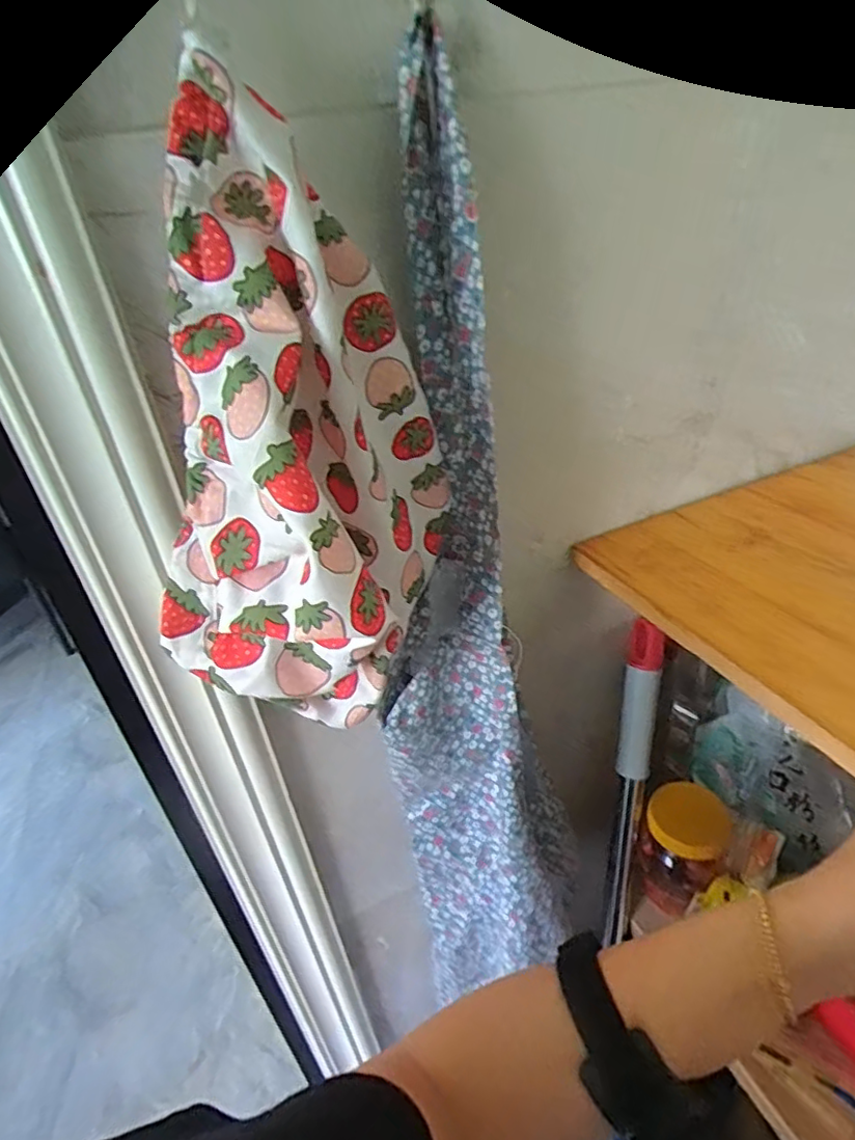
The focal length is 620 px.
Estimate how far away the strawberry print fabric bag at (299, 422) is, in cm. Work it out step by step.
Endpoints: (260, 96), (251, 699)
Physical size ≈ 30.6 cm
Size in the image = sqrt((260 - 251)^2 + (699 - 96)^2) = 603 px
Distance = focal length * physical size / size in the image = 620 * 30.6 / 603 = 31.5 cm
